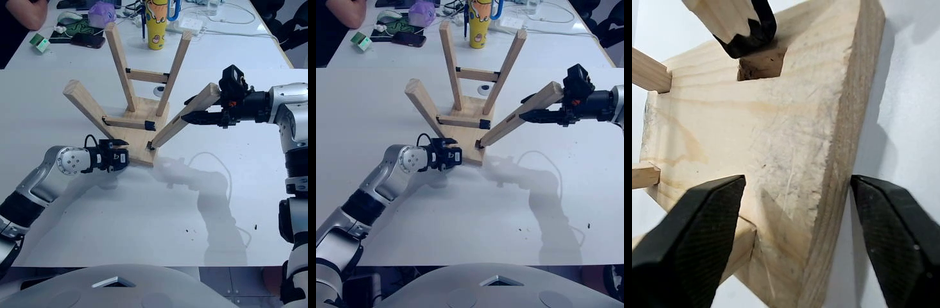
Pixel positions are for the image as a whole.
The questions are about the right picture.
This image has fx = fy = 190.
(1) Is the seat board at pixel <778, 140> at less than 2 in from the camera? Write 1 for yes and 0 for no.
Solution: 0
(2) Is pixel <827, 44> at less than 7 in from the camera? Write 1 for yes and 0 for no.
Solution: 1
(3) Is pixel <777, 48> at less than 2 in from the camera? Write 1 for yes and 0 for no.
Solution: 0
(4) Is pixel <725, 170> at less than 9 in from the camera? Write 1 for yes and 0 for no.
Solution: 1
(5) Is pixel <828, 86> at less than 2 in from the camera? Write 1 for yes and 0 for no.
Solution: 0
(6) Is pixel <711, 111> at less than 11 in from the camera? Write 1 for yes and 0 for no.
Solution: 1
